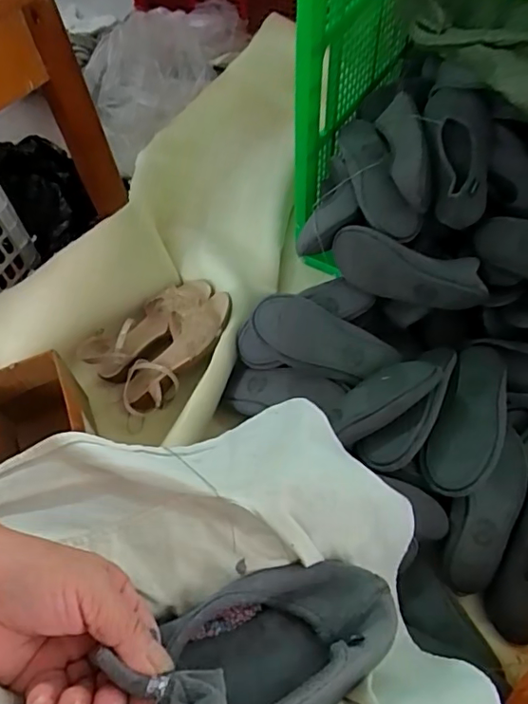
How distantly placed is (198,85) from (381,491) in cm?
119.2

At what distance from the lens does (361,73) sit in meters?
0.914

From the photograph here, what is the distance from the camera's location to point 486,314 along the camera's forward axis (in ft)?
2.857

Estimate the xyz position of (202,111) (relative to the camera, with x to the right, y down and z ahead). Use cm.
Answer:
(-14.8, -58.0, 128.0)

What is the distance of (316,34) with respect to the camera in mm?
722

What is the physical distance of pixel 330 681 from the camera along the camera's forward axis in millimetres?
309

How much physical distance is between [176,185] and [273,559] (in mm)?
924

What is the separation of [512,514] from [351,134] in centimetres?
63.1

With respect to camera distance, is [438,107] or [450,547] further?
[438,107]

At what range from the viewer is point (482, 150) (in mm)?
818

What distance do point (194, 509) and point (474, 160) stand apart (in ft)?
2.176

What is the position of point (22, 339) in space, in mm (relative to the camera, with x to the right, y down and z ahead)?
(-414, -22, 909)

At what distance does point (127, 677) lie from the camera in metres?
0.278

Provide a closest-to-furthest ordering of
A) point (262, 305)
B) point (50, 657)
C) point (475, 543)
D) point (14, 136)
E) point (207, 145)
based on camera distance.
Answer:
1. point (50, 657)
2. point (475, 543)
3. point (262, 305)
4. point (14, 136)
5. point (207, 145)

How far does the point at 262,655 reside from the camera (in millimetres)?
345

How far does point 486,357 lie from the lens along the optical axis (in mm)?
796

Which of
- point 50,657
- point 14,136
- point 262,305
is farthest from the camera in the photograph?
point 14,136

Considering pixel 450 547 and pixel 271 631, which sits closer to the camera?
pixel 271 631

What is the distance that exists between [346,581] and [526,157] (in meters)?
0.700

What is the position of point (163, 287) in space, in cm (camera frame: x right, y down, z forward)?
(-17.8, -11.4, 94.6)

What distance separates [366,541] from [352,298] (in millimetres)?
497

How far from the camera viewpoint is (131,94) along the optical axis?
1.208m

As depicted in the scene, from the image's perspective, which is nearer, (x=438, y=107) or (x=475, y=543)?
(x=475, y=543)
